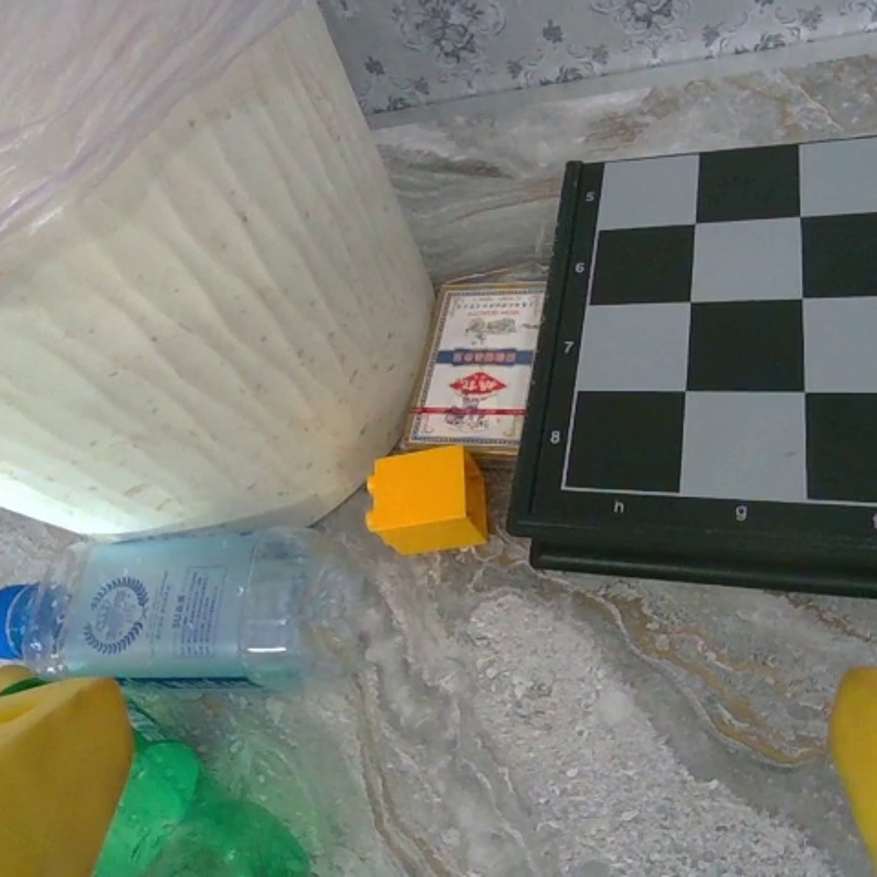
Next target the bin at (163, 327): what gripper-frame move gets the fingertips there? Reply in plain English.
The move that takes the tool tip to the bin, in its own frame, is 9.0 cm left, 1.4 cm up and 12.9 cm forward.

Next target the green bottle: what gripper-frame move gets the fingertips there? Reply in plain English.
The move that takes the tool tip to the green bottle, in its own frame, is 9.7 cm left, 14.1 cm down and 8.7 cm forward.

Which way should the end effector shift to line up with the small yellow cube, left or right? Reply in plain English.
To bring the tool in line with the small yellow cube, nudge it left.

remaining fingertip advance to the red-white box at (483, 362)? Reply in plain English.
In the gripper's forward direction, the gap from the tips to the red-white box measures 23.2 cm.

Tell me how much farther the gripper must advance to line up with the small yellow cube. Reply in plain English.
The remaining forward travel before the fingers are even with the small yellow cube is 17.3 cm.

Sighting down the gripper, is the red-white box within 2 cm of that line? (yes/no)
no

